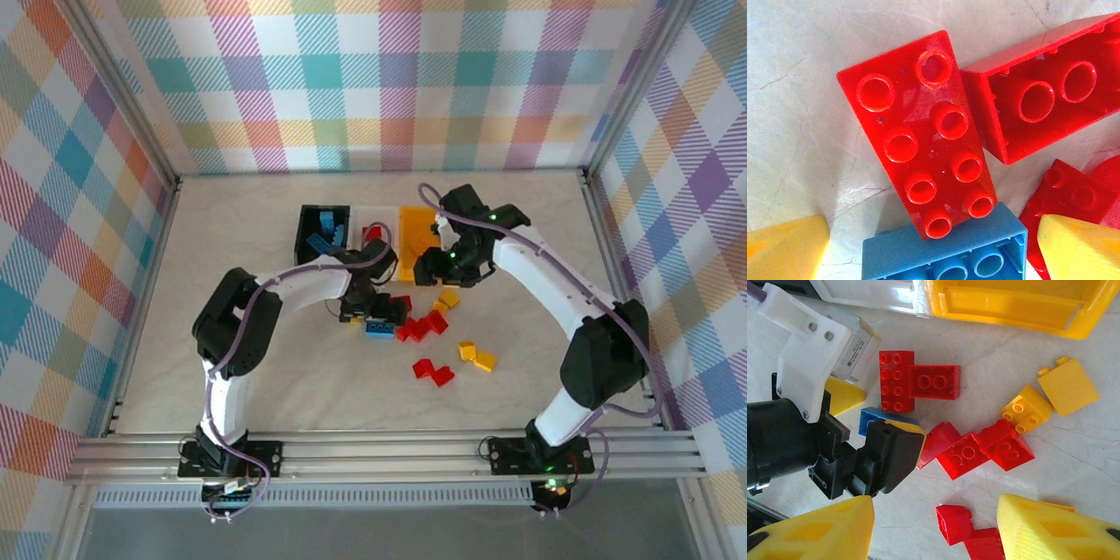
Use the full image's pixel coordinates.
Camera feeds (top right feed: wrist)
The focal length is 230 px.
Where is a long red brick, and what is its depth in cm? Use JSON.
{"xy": [922, 140], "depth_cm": 6.7}
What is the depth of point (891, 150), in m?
0.06
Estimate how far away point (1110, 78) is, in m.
0.07
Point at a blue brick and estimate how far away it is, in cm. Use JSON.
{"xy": [945, 251], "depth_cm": 8.4}
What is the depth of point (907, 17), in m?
0.07
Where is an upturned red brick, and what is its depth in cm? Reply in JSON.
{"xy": [1050, 100], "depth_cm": 7.2}
